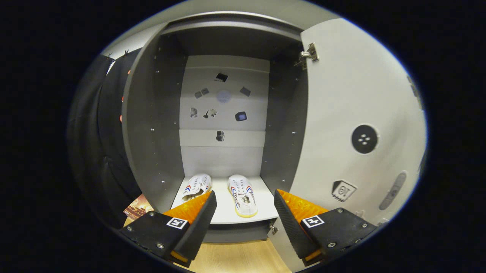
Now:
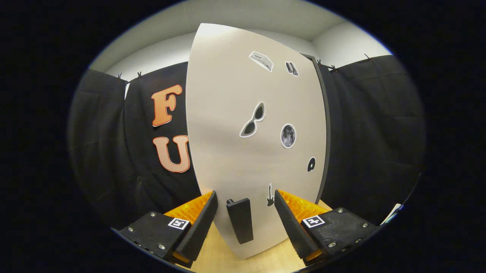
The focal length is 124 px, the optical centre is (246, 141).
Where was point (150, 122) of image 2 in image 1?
[120, 98]
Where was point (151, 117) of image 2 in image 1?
[121, 93]
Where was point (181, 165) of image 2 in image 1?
hidden
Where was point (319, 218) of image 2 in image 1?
on the gripper
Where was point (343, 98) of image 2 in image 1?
hidden
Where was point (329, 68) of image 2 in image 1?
hidden
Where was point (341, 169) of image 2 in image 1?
hidden
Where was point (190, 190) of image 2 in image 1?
hidden
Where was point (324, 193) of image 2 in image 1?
hidden
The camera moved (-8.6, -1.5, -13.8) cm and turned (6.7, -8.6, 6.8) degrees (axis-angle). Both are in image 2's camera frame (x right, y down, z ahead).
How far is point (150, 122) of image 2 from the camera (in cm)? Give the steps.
Same point in image 1: (120, 98)
Lens distortion: too large to triangulate
Depth by eye ~ 76.9 cm
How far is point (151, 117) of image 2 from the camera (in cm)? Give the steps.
Same point in image 1: (121, 93)
Lens distortion: too large to triangulate
Depth by eye ~ 76.5 cm
